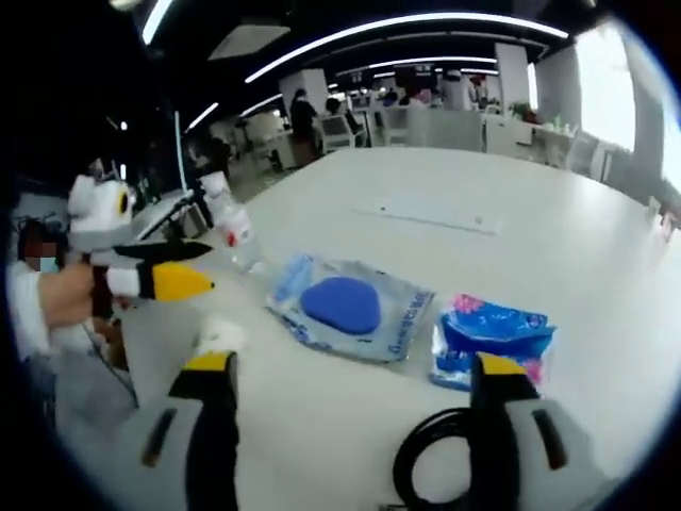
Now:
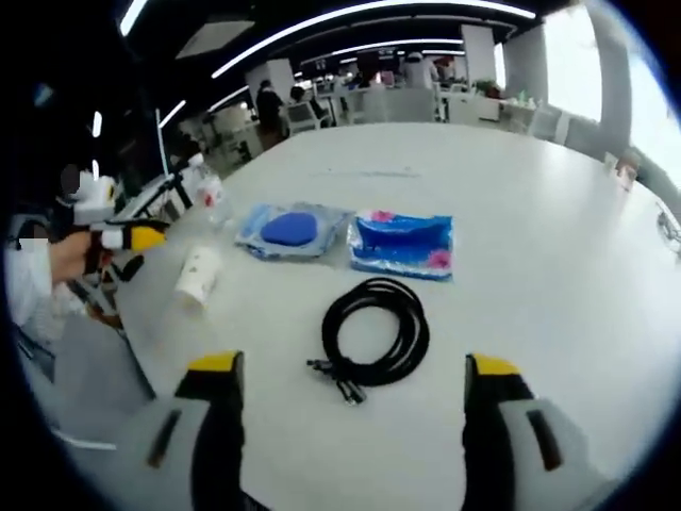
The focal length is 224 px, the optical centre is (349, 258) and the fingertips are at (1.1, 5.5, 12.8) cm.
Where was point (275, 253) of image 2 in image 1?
[323, 343]
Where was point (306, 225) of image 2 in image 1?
[366, 302]
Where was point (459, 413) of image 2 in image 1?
out of view
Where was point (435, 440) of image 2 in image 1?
out of view
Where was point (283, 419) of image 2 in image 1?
out of view
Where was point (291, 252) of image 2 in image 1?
[347, 347]
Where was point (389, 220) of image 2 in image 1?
[476, 312]
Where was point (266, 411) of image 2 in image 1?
out of view
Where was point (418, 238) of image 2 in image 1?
[514, 347]
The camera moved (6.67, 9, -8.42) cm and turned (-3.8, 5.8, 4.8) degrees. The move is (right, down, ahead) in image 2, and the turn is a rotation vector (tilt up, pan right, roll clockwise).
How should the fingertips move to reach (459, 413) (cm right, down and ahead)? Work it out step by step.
Match in image 1: out of view, so can't triangulate
Depth by eye ~ 13.8 cm
Right of the camera ~ 9.2 cm
Down from the camera ~ 13.1 cm
From the fingertips = (right, down, depth) - fingertips = (9.2, 13.1, 13.8) - (1.1, 5.5, 12.8) = (8.1, 7.6, 1.0) cm
Is that point where the fingertips would close? no
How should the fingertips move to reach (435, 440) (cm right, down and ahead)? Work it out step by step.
Match in image 1: out of view, so can't triangulate
Depth by eye ~ 12.6 cm
Right of the camera ~ 6.9 cm
Down from the camera ~ 14.7 cm
From the fingertips = (right, down, depth) - fingertips = (6.9, 14.7, 12.6) - (1.1, 5.5, 12.8) = (5.8, 9.2, -0.2) cm
Is that point where the fingertips would close? no
